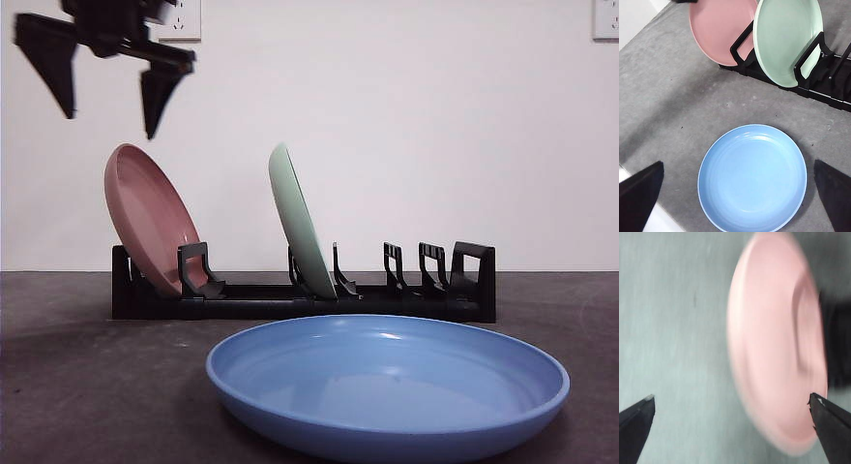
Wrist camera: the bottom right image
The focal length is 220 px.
Operator: On which side, left or right, of the fingers is the pink plate at (775, 353)?
a. left
b. right
Robot: b. right
Operator: what's the forward distance to the pink plate at (775, 353) from the fingertips along the gripper's axis
a. 21.2 centimetres
b. 11.0 centimetres
Robot: b. 11.0 centimetres
